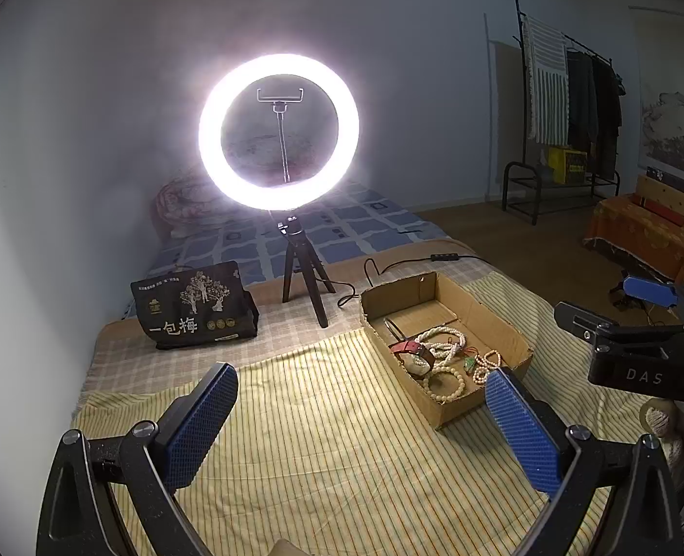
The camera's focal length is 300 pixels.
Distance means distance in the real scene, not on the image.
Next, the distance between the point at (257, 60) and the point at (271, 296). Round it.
about 48 centimeters
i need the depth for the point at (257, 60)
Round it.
about 34 centimeters
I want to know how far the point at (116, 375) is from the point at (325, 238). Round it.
about 72 centimeters
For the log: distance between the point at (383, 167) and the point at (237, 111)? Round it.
about 158 centimeters
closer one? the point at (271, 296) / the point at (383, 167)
the point at (271, 296)
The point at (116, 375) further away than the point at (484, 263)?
nope
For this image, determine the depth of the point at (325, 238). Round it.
about 95 centimeters
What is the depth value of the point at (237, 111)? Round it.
about 39 centimeters
